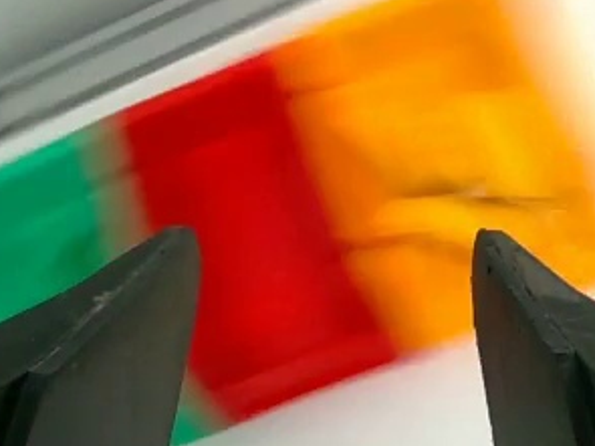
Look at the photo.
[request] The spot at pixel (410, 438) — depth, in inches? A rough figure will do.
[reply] 18in.
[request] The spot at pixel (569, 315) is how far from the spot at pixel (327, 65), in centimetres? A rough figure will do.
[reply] 35cm.
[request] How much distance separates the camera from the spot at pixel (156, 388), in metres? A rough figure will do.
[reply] 0.13m.
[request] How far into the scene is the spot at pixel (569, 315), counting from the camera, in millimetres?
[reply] 96mm.
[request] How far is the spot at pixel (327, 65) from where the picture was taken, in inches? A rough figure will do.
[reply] 17in.
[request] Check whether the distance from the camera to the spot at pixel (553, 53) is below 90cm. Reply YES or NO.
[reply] YES.
